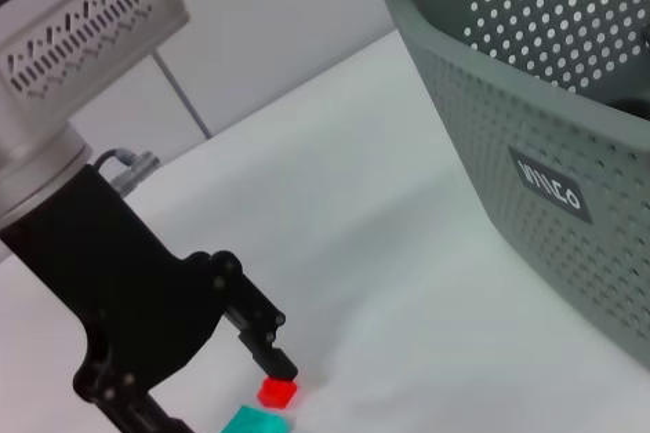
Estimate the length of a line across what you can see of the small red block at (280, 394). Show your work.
Real size ~ 2.0 cm
Edge pixels: (259, 391), (294, 397)
Size in pixels = sqrt((294 - 259)**2 + (397 - 391)**2) = 36 px
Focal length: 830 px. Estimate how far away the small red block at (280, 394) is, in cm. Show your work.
Distance = focal length * real size / size in pixels = 830 * 2.0 / 36 = 46.1 cm
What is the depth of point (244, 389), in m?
0.479
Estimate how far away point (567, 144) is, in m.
0.294
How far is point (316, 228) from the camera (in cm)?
59.1
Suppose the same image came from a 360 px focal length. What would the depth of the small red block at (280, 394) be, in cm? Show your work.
Distance = focal length * real size / size in pixels = 360 * 2.0 / 36 = 20.0 cm
